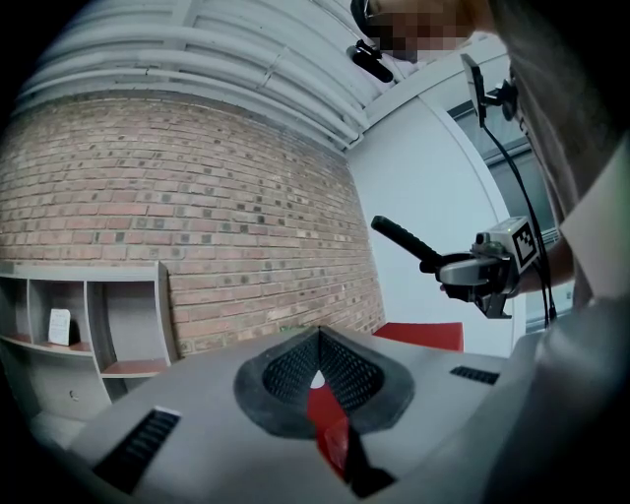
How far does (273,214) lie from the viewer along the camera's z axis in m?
0.786

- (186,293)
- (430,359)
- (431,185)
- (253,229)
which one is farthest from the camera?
(431,185)

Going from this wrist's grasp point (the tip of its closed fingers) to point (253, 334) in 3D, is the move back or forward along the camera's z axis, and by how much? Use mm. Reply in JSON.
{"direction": "forward", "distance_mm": 460}

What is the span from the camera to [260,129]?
87.2cm

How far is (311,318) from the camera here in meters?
0.774

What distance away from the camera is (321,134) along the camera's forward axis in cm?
137.2

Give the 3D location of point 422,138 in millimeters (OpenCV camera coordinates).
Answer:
(986, -1043, 958)

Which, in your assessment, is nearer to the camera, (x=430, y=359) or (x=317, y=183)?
(x=430, y=359)

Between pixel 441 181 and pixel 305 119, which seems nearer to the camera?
pixel 441 181

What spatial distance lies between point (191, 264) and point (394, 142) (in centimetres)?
186.4

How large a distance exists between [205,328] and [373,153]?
1.956m

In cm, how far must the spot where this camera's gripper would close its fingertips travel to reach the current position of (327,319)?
80.8

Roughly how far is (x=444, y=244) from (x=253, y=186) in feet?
4.454

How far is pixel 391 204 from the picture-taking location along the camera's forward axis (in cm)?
124.6

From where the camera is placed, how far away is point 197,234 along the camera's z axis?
52.2 centimetres

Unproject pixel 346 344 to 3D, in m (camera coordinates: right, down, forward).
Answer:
(0.020, 0.055, 0.080)

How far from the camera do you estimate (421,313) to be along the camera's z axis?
38.98 inches

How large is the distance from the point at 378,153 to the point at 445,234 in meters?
1.057

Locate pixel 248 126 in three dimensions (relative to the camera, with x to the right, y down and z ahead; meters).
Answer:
(-0.464, -0.904, 0.813)

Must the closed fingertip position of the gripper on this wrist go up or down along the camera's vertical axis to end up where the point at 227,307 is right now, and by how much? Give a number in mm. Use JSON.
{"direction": "down", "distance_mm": 169}

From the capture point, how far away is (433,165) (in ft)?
3.041

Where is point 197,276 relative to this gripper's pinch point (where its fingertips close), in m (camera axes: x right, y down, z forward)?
(-0.464, 0.037, 0.381)

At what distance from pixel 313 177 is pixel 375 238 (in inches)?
31.65

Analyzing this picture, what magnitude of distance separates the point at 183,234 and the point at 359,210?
4.662 ft

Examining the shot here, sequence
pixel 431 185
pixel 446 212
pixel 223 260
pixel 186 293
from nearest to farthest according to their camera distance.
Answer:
pixel 186 293
pixel 223 260
pixel 446 212
pixel 431 185

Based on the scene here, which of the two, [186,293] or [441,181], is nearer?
[186,293]

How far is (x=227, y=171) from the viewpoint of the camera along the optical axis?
664 millimetres
